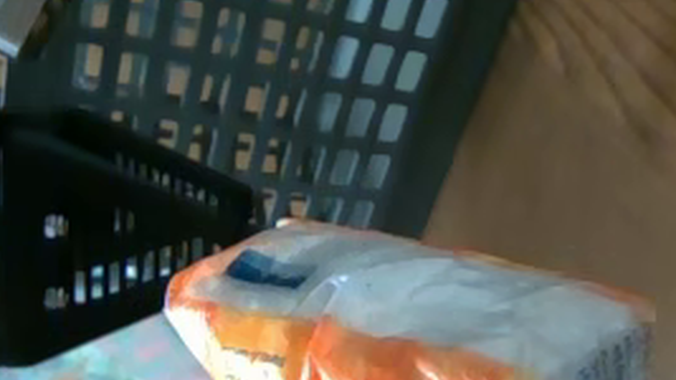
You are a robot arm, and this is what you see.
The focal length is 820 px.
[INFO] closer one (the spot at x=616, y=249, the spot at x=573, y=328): The spot at x=573, y=328.
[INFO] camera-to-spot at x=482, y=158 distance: 0.526 meters.
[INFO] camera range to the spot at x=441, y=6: 0.502 meters.
